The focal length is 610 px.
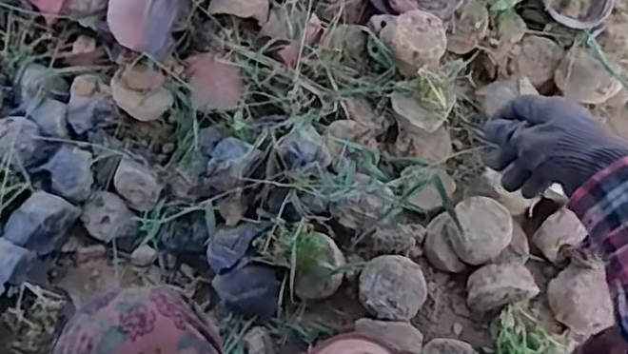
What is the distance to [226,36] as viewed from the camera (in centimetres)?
78.3

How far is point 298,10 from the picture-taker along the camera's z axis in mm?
776

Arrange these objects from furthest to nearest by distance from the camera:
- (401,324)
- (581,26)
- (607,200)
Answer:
1. (581,26)
2. (401,324)
3. (607,200)

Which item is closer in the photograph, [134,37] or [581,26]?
[134,37]

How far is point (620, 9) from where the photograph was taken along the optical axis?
0.877 m

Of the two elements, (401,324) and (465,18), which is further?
(465,18)

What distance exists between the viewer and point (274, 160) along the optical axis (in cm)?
71.3

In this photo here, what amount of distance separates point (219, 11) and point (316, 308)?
38.7 centimetres

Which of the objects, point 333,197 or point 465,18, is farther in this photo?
point 465,18

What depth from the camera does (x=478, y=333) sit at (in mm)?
729

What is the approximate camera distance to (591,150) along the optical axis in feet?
1.356

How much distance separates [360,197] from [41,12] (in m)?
0.463

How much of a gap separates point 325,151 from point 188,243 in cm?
19.9

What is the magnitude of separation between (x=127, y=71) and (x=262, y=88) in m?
0.166

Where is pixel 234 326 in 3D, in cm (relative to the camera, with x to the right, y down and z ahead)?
(-9.3, 17.5, 71.9)

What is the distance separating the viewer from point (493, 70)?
2.745 ft

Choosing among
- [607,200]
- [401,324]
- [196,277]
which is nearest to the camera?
[607,200]

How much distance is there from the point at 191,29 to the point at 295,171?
260 millimetres

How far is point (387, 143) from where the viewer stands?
80.6 centimetres

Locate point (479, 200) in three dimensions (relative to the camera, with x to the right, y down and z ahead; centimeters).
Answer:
(19.8, 2.8, 73.6)

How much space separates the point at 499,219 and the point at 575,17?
1.047 ft

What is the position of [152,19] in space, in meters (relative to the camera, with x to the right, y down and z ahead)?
(-0.192, -0.188, 0.731)

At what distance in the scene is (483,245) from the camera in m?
0.704
